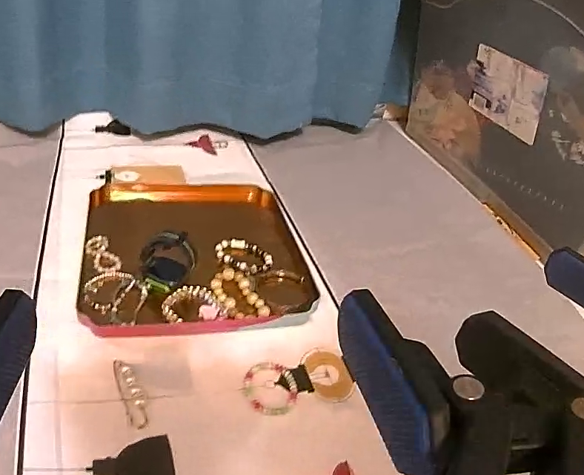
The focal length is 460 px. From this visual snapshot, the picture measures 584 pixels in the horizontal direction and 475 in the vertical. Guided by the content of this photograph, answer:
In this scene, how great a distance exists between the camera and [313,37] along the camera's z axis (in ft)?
2.300

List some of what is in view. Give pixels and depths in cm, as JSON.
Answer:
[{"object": "watch", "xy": [165, 254], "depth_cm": 49.9}]

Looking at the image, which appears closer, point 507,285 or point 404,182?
point 507,285

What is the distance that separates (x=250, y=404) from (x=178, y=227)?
26.8 cm

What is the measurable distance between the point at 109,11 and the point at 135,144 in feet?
0.758

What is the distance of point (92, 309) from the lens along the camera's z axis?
42.7 cm

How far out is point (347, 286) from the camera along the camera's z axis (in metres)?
0.536

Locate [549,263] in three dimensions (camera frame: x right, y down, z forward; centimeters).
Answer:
(12.0, 1.6, 18.7)

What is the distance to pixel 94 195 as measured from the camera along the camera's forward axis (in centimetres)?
56.4

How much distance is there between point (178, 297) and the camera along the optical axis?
18.38 inches

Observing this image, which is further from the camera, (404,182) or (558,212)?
(404,182)

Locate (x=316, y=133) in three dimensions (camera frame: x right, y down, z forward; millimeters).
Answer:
(49, -197, 867)

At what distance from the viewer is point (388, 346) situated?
0.097 m

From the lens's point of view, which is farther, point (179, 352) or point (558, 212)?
point (558, 212)

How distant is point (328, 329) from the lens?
478 mm

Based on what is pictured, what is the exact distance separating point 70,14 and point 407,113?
0.707 m

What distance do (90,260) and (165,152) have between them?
0.293 metres

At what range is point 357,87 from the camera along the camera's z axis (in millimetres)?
816
